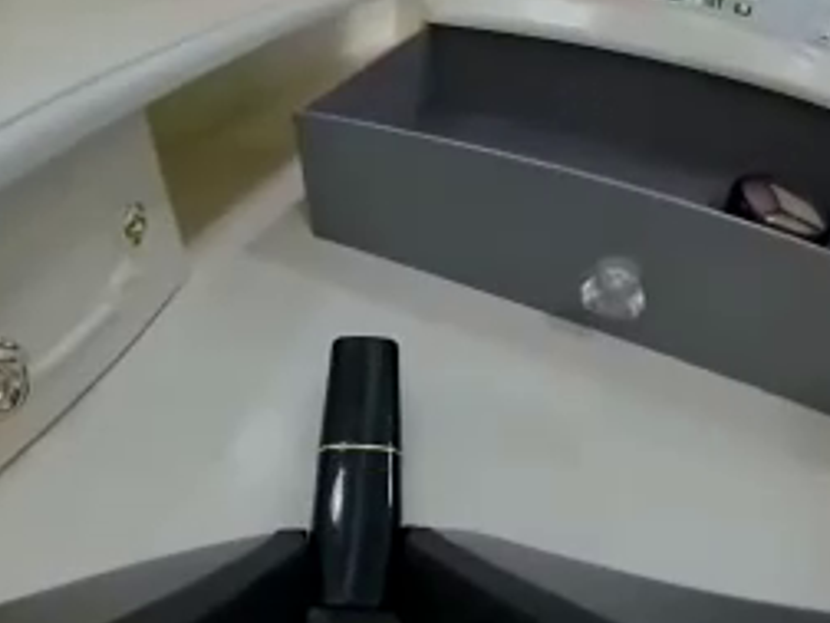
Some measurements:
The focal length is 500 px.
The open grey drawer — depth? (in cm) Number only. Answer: 14.0
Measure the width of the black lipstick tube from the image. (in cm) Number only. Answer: 2.0
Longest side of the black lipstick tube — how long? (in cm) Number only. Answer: 6.8
